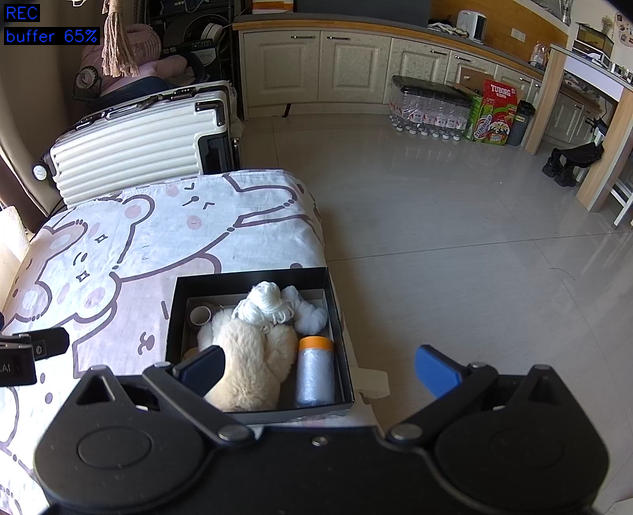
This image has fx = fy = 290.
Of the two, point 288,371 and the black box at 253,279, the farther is the black box at 253,279.
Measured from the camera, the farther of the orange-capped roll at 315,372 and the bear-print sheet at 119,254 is the bear-print sheet.
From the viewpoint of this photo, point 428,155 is 112.1 cm away.
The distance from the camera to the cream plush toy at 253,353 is 28.4 cm.
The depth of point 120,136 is 47.7 cm.
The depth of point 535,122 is 123.8 cm.
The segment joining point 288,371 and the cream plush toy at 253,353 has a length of 5.2 cm.
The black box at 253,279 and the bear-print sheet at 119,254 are 30.8 cm apart.
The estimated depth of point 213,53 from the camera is 89.6 cm.
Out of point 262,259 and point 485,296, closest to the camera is point 262,259.
